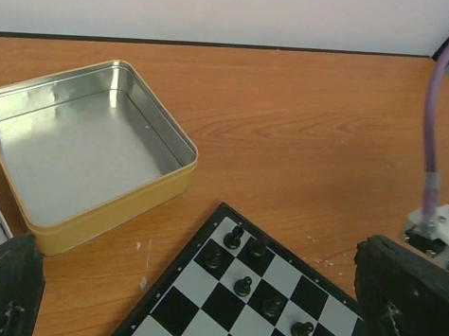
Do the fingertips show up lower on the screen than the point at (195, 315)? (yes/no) no
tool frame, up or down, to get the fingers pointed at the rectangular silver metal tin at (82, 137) down
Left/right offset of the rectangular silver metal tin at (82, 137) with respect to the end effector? left by 141 millimeters
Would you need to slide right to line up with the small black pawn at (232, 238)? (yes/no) yes
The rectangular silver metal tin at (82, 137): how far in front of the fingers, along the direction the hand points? 328 millimeters
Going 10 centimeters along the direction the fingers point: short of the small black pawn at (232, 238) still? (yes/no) yes
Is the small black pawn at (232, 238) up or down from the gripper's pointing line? down
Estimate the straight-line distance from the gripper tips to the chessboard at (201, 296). 31 millimeters
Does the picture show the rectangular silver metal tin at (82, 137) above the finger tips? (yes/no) yes
